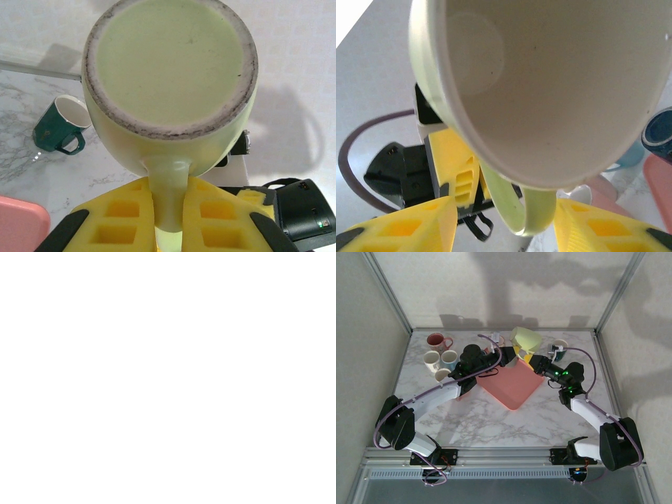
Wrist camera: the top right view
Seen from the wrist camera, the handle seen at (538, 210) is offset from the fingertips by 1 centimeter to the right.
